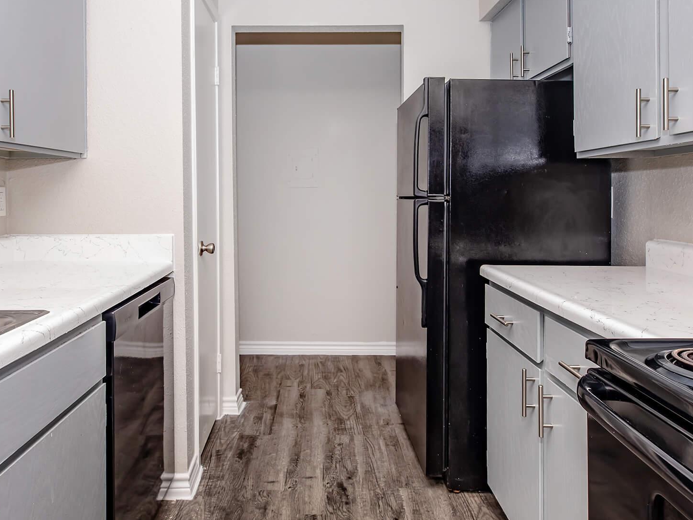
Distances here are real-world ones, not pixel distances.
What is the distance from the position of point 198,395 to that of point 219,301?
0.63 metres

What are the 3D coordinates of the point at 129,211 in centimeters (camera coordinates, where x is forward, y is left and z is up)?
(216, 81, 18)

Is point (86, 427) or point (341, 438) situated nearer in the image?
point (86, 427)

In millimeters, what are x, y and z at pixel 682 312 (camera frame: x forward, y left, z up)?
(1333, -734, -113)

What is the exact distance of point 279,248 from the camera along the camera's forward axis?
4172mm

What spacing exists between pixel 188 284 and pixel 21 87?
0.91m

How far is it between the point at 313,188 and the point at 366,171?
39cm

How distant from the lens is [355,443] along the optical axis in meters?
2.75

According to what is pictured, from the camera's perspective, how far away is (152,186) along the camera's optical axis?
2153 mm

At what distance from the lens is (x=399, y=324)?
2.95 m

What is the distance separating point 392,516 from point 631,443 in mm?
1445

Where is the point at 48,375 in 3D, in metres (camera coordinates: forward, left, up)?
(1.18, 0.60, -0.23)

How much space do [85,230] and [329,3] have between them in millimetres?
1701

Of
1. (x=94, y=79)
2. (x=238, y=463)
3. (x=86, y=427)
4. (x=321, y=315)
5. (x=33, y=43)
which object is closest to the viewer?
(x=86, y=427)

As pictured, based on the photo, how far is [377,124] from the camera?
4.07 meters

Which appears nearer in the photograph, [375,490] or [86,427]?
[86,427]

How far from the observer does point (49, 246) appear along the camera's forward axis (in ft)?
7.07

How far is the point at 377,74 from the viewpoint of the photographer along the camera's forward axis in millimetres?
4058

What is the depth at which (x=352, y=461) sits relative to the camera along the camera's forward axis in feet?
8.38

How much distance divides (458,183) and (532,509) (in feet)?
3.57

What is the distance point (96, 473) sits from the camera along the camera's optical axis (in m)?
1.45

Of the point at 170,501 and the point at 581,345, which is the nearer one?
the point at 581,345

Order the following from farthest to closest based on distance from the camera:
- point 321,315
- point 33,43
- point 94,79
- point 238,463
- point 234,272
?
point 321,315, point 234,272, point 238,463, point 94,79, point 33,43
